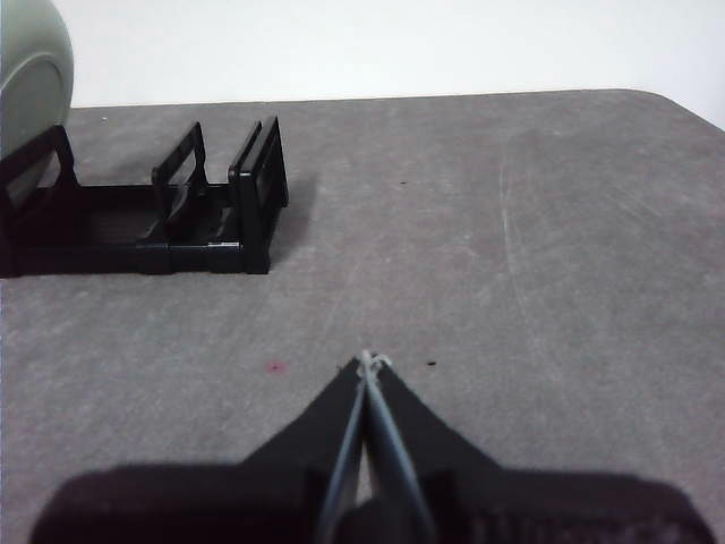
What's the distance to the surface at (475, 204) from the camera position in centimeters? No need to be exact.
around 45 centimetres
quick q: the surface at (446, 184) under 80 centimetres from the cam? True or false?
true
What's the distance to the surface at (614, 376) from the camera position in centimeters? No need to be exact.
around 28 centimetres
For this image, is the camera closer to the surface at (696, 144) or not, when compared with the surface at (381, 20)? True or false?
true
